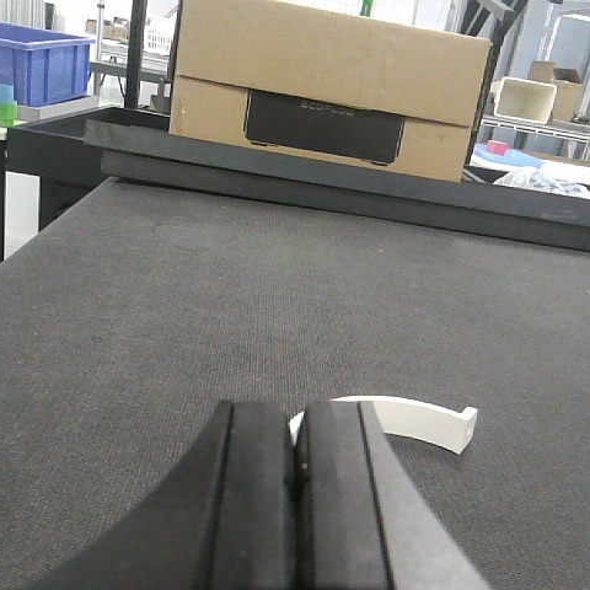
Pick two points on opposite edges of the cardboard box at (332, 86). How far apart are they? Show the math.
True size ≈ 47.8 cm
Edges: (177, 58), (473, 112)
Size in the image = √((473 − 177)² + (112 − 58)²) = 301 px
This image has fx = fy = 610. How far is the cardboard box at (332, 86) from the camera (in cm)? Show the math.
Depth = focal length × true size / size in the image = 610 × 47.8 / 301 = 96.9 cm
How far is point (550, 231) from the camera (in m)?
0.956
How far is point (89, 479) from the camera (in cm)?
32.8
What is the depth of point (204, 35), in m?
0.955
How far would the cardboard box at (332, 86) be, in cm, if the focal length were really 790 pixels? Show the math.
Depth = focal length × true size / size in the image = 790 × 47.8 / 301 = 125.5 cm
